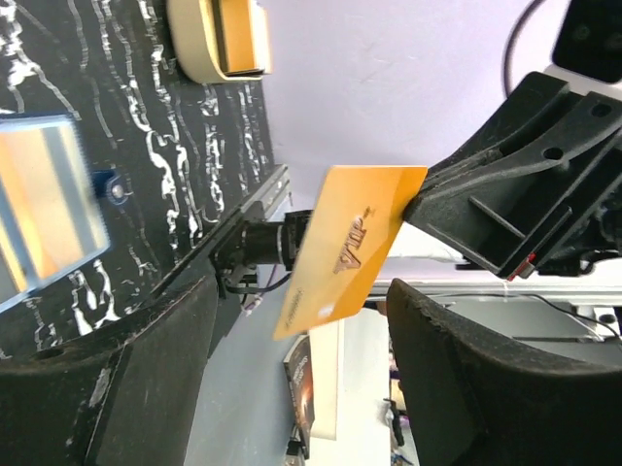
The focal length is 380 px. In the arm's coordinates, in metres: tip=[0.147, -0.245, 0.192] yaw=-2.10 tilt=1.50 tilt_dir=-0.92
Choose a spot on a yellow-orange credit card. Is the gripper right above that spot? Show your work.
Yellow-orange credit card: pixel (355, 223)
Spot straight below the gripper: (299, 283)
Offset right in the image ~ -0.005 m, after correcting for the viewing angle (in raw pixels, the point is right of the landing spot)
Offset up in the image ~ 0.021 m
Image right, in the arm's axes = (cos(yaw), sin(yaw)) = (cos(-2.10), sin(-2.10)) = (-0.505, -0.863)
Image up, in the arm's axes = (-sin(yaw), cos(yaw)) = (0.863, -0.505)
Move = offset right * image right + offset up * image up = -0.005 * (-0.505, -0.863) + 0.021 * (0.863, -0.505) = (0.021, -0.006) m
Target = tip + move = (0.147, -0.245) + (0.021, -0.006) = (0.168, -0.251) m
Distance to move = sqrt(0.021**2 + (-0.006)**2) = 0.022 m
Lined up (within 0.02 m)? 0.022 >= 0.02, so no
